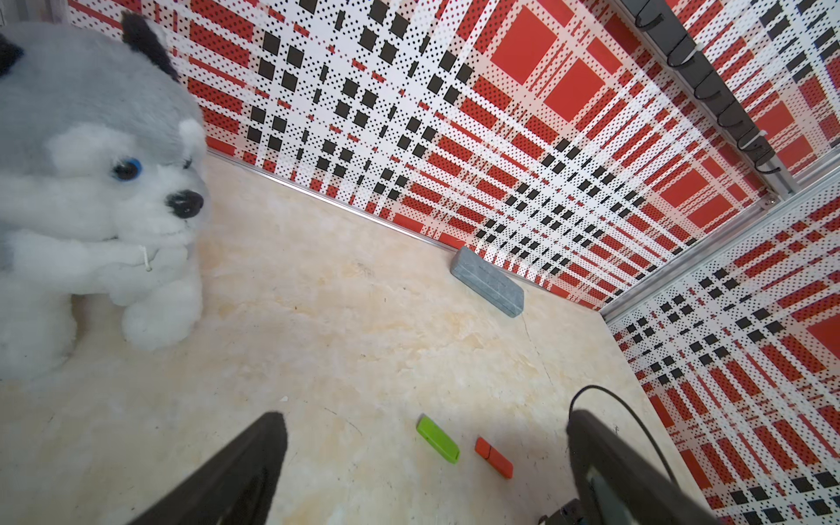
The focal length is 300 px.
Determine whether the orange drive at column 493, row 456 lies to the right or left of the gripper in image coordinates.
right

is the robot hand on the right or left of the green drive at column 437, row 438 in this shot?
left

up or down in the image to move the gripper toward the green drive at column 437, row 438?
down

